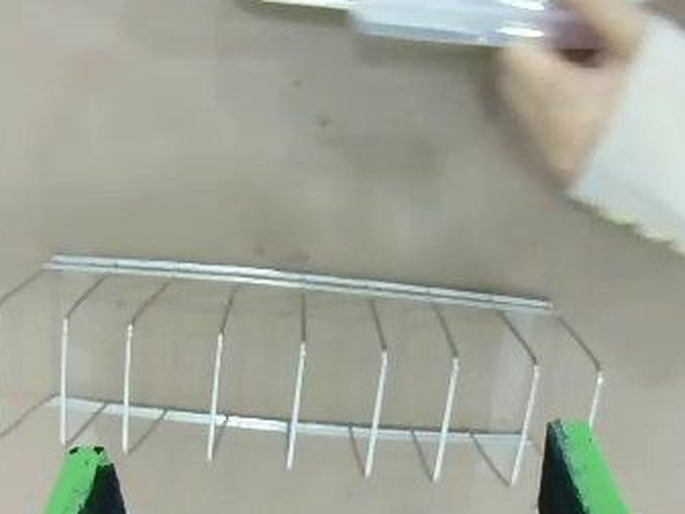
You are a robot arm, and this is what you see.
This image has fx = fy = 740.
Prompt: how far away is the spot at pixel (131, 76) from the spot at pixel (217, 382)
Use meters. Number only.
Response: 0.179

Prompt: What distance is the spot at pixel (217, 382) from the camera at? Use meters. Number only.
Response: 0.404

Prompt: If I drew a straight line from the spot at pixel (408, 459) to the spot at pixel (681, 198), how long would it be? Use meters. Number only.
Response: 0.241

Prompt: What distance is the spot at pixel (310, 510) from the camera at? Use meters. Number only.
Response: 0.454

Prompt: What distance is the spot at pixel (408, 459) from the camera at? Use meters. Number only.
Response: 0.450

